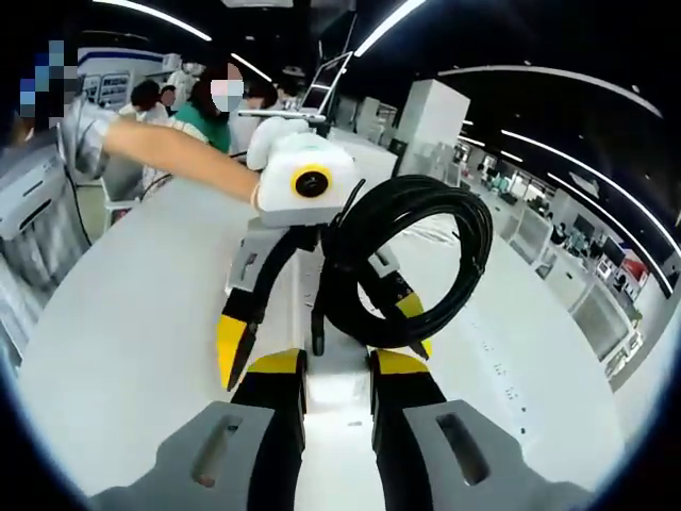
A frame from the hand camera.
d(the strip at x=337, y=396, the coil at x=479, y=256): 11.0 centimetres
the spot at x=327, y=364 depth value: 10.4 centimetres
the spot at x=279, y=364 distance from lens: 9.2 centimetres
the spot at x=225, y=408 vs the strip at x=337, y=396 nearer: the spot at x=225, y=408
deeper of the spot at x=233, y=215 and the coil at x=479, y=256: the spot at x=233, y=215
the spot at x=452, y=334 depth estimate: 26.4 centimetres
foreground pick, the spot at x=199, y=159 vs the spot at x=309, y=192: the spot at x=309, y=192
